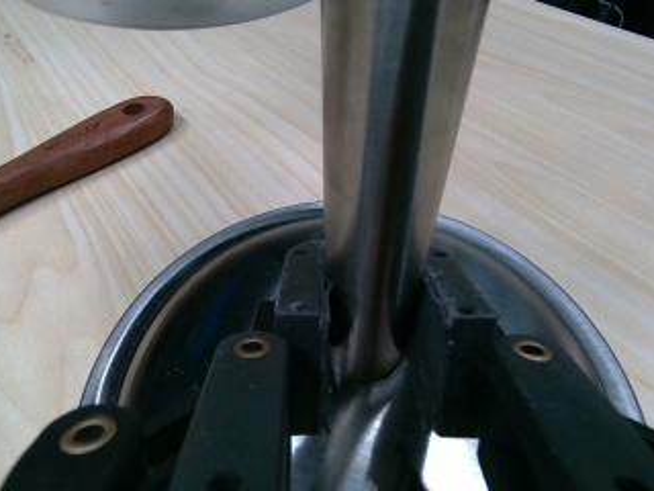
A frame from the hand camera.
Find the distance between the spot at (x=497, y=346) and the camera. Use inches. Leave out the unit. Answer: 2.7
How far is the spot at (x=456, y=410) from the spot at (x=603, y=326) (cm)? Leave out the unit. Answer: 9.0
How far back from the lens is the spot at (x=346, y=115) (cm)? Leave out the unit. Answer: 5.6
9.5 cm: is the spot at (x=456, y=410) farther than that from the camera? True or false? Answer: false
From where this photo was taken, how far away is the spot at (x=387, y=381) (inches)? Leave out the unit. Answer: 3.7
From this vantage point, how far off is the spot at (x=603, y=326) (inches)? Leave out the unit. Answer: 5.4
